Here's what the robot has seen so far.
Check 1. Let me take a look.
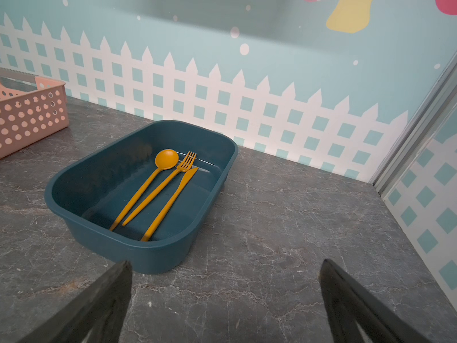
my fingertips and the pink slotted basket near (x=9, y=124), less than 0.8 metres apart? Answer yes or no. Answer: yes
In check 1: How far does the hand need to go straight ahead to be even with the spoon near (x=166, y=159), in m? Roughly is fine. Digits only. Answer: 0.25
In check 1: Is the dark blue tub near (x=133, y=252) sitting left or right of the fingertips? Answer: left
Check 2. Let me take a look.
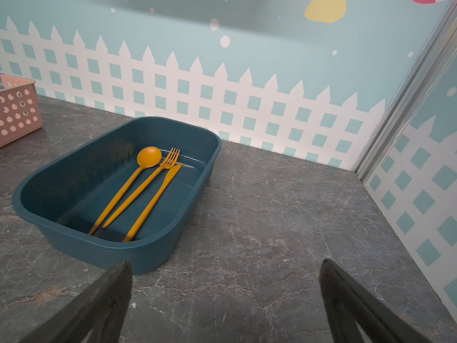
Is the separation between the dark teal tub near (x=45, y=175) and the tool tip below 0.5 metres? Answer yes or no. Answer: yes
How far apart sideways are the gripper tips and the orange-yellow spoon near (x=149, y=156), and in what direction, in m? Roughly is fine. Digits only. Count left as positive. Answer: +0.13
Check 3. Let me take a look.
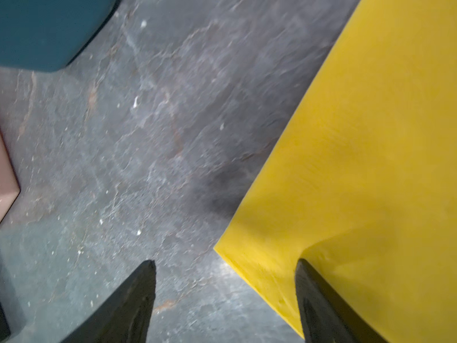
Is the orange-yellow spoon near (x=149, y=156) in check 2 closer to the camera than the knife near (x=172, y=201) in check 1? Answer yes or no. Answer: no
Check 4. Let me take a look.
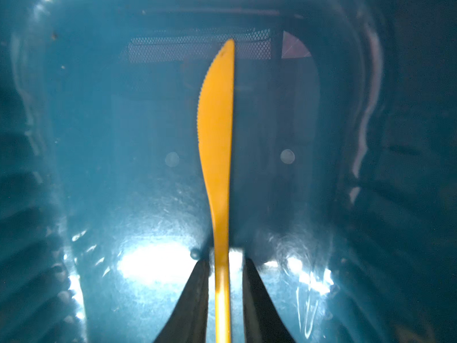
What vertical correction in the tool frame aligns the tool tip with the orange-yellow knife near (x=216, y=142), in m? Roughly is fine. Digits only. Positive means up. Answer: +0.06
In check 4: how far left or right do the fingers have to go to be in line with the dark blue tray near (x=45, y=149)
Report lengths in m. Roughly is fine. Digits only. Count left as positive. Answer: +0.08
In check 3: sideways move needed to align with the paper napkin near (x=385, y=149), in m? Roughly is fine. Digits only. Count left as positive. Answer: -0.06
